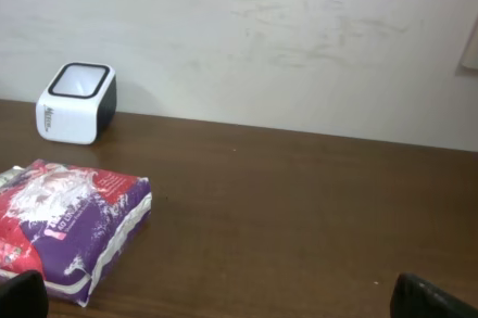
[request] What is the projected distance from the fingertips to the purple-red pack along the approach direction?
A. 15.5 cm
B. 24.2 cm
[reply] A
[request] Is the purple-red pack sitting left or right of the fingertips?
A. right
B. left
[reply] B
